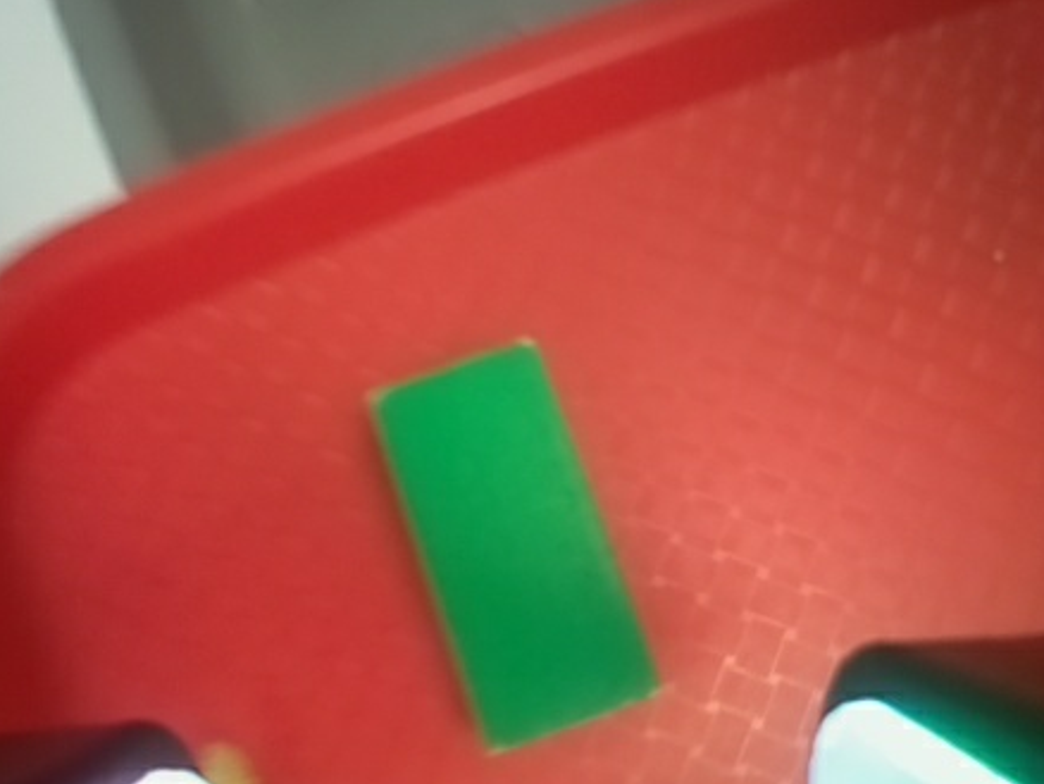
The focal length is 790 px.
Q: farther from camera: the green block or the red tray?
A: red tray
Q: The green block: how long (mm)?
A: 59
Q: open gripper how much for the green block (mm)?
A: 29
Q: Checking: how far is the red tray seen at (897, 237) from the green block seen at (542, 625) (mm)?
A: 100
